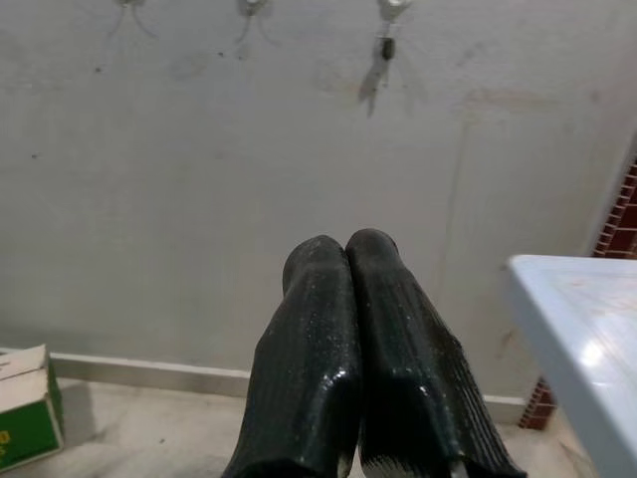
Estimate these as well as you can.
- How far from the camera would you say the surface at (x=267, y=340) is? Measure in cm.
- 6.4 centimeters
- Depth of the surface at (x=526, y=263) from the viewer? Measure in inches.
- 15.7 inches
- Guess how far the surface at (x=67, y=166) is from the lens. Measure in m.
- 0.875 meters
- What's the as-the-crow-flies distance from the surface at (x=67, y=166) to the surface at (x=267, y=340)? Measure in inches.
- 38.7 inches
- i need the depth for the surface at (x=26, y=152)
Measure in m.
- 0.873 meters
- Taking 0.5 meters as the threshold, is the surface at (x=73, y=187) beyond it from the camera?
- yes
